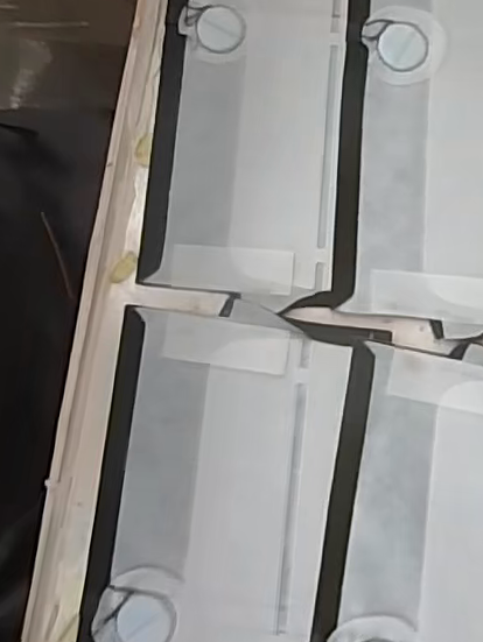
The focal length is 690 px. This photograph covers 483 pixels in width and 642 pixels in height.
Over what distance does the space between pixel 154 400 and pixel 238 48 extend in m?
0.15

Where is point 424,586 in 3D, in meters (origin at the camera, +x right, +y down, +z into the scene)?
(0.067, 0.097, 0.264)

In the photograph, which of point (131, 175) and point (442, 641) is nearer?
point (442, 641)

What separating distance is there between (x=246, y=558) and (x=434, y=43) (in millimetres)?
225

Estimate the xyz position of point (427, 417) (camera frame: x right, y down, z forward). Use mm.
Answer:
(73, 37, 274)

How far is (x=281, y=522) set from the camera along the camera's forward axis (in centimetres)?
27.3

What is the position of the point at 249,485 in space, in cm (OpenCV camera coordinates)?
(0.3, 6.3, 27.5)

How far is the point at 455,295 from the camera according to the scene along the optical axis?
0.908 ft

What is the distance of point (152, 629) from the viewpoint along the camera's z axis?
0.887ft

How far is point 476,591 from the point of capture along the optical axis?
26.4 centimetres

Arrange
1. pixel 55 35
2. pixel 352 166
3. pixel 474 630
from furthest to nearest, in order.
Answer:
pixel 55 35
pixel 352 166
pixel 474 630

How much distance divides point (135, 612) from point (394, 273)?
0.16 meters

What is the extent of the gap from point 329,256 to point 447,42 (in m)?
0.11

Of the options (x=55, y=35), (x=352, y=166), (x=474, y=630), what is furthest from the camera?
(x=55, y=35)

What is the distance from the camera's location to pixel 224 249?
286 mm

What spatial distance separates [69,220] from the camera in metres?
0.51

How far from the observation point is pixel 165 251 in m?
0.29

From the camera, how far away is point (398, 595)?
0.867ft

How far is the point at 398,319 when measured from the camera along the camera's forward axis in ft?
0.92

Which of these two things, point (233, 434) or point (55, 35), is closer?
point (233, 434)

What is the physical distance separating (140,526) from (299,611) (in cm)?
6.7

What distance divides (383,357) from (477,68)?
13.0cm

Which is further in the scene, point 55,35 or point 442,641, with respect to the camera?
point 55,35
